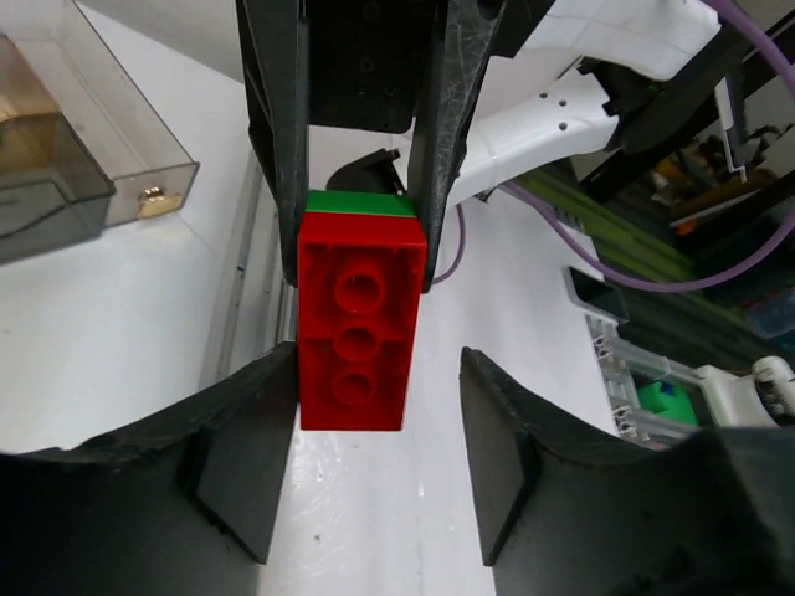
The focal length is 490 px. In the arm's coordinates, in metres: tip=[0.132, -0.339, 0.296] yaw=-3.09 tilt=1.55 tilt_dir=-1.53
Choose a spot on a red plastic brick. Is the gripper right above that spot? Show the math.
Red plastic brick: pixel (362, 317)
Going straight down, the gripper lands at: (377, 356)
Offset right in the image ≈ -0.015 m
Offset up in the image ≈ -0.002 m
Image right, in the arm's axes = (cos(yaw), sin(yaw)) = (cos(-3.09), sin(-3.09)) = (-0.999, -0.052)
Image up, in the arm's axes = (-sin(yaw), cos(yaw)) = (0.052, -0.999)
Move = offset right × image right + offset up × image up = -0.015 × (-0.999, -0.052) + (-0.002) × (0.052, -0.999) = (0.015, 0.003) m
Goal = tip + move = (0.132, -0.339) + (0.015, 0.003) = (0.147, -0.336) m
Length of the move = √(0.015² + 0.003²) = 0.015 m
Lined up (within 0.02 m)? 0.015 < 0.02, so yes
